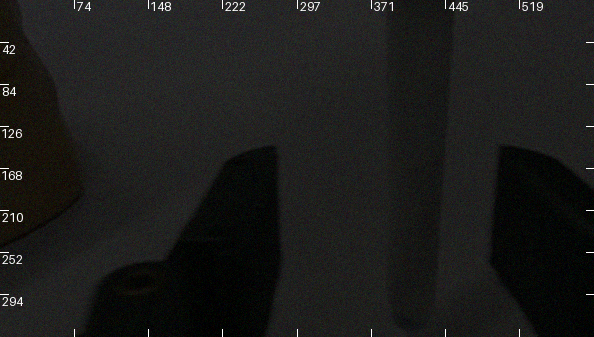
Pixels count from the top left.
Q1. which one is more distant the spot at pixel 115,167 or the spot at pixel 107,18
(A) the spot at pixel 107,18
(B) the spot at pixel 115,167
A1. A

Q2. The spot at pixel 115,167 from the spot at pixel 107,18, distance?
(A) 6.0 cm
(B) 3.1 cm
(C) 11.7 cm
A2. C

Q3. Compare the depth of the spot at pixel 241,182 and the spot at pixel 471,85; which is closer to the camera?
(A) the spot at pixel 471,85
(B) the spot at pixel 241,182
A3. B

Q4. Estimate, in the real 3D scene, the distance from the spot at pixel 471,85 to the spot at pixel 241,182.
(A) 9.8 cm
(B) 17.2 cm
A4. B

